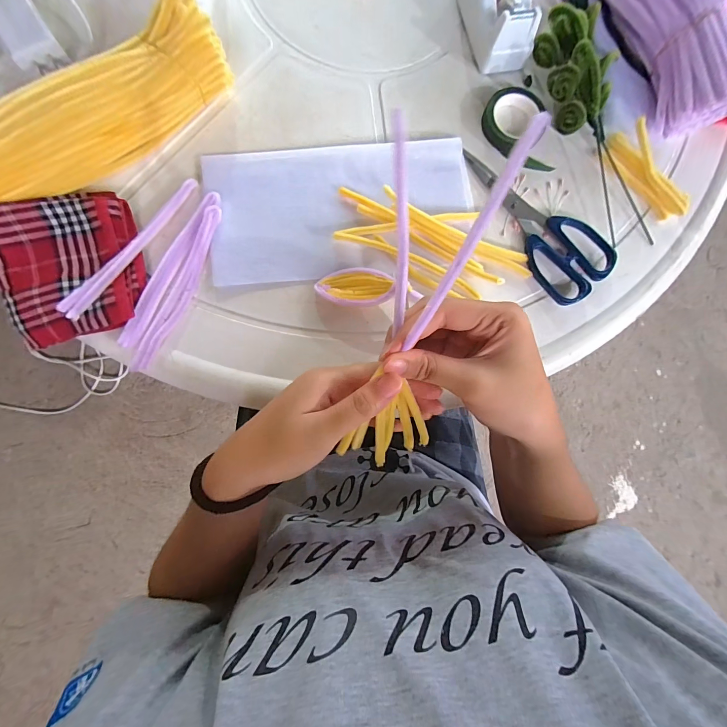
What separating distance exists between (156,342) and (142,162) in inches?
6.16

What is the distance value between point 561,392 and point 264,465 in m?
1.141

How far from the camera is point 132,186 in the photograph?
0.924 feet

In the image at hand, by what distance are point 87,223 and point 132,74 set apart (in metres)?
0.117

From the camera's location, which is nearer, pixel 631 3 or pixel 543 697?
pixel 543 697

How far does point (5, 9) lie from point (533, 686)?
1.903ft

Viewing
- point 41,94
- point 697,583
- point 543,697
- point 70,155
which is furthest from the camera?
point 697,583

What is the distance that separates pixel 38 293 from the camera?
0.254 m

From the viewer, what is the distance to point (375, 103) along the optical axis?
31.2cm

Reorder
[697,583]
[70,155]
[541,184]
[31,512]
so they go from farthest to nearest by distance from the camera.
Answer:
1. [697,583]
2. [31,512]
3. [541,184]
4. [70,155]

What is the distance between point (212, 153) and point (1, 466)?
119.5 centimetres

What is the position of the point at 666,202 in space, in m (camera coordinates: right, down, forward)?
(0.293, -0.157, 0.316)

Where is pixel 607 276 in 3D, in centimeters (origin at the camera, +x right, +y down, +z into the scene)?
(22.8, -8.2, 30.5)

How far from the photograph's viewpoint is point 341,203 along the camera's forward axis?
294 mm

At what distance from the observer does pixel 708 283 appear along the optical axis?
1.181 meters

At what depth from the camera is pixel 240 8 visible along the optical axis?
0.306 m

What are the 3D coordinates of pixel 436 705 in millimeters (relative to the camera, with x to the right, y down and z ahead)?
(36, 168, 159)

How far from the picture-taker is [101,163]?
264 mm

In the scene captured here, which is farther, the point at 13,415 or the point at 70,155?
the point at 13,415

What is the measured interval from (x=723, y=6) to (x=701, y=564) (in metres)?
1.472

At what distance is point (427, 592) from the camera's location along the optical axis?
0.709 ft

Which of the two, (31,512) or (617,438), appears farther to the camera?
(617,438)

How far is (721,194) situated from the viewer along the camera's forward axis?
0.330 meters
